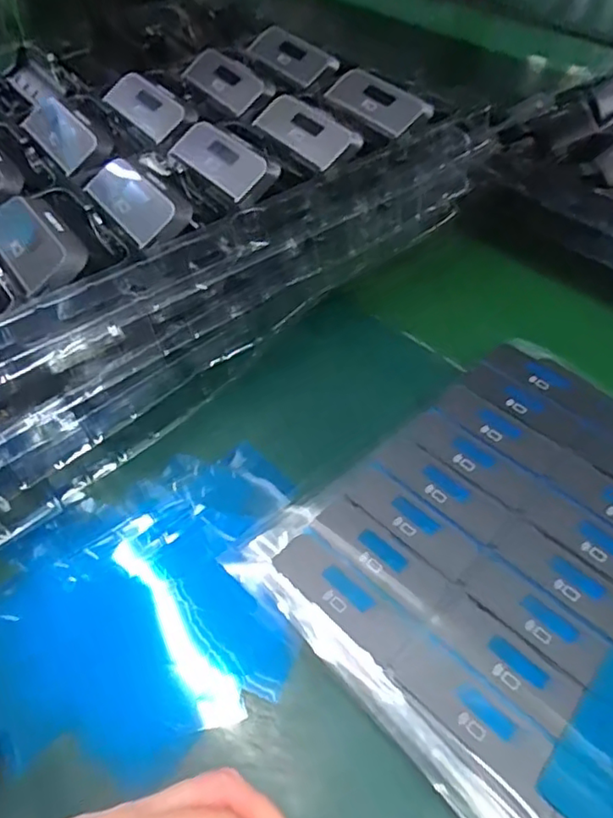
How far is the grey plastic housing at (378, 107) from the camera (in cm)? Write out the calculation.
Edges: (344, 74), (429, 117)
True span ~ 6.2 cm
Span in pixels = sqrt((429 - 344)**2 + (117 - 74)**2) = 95 px
Focal length ~ 590 px
Depth = focal length * true span / span in pixels = 590 * 6.2 / 95 = 38.5 cm
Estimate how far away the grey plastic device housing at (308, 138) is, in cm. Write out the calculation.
Edges: (270, 103), (341, 156)
True span ~ 5.4 cm
Span in pixels = sqrt((341 - 270)**2 + (156 - 103)**2) = 89 px
Depth = focal length * true span / span in pixels = 590 * 5.4 / 89 = 35.8 cm
